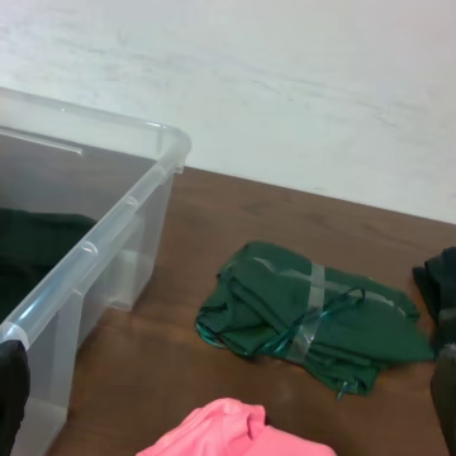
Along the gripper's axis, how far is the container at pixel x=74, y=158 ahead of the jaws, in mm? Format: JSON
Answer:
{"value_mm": 283}
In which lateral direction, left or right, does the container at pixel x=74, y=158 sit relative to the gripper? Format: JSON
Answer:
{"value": "left"}
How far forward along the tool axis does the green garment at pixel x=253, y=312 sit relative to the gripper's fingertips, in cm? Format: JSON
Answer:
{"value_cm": 18.8}
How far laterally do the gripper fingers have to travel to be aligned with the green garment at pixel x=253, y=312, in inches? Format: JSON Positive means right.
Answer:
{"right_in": 0.7}
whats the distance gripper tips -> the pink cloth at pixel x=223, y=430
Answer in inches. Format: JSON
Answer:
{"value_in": 6.3}
